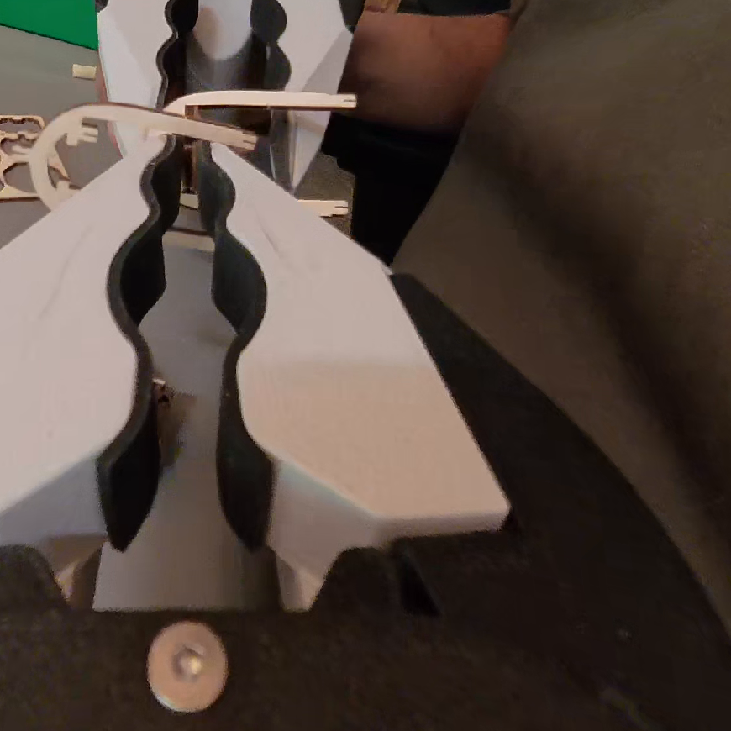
**Give me the depth of the point at (62, 612).**
approximately 58 millimeters

**Can you estimate how far the point at (184, 585) is from the point at (475, 519)?**
approximately 177 millimeters

**Which is nearest the camera out of the point at (317, 488) and the point at (184, 585)?**
the point at (317, 488)

**Along the viewing direction, how far away is the point at (512, 59)?**
approximately 292 millimeters

**From the camera, how far is the point at (667, 105)?**
approximately 220 millimeters

**Distance from the point at (512, 59) to the point at (62, 612)?**
approximately 293 millimeters

**depth from camera for the point at (131, 443)**
approximately 72 millimeters

**How far back from the lens is the point at (475, 519)?**
approximately 74 millimeters

